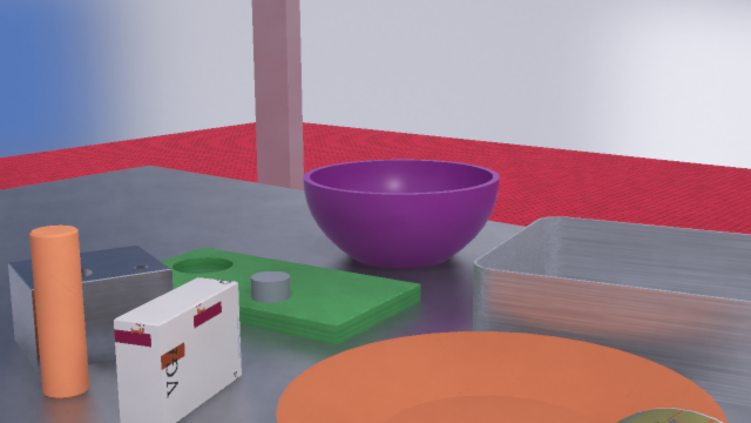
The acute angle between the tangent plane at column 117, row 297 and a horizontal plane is 90 deg.
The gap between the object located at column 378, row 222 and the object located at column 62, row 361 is 23.7 centimeters.
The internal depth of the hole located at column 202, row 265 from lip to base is 0.8 centimeters.
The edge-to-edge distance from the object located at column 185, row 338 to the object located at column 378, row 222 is 19.2 centimeters.
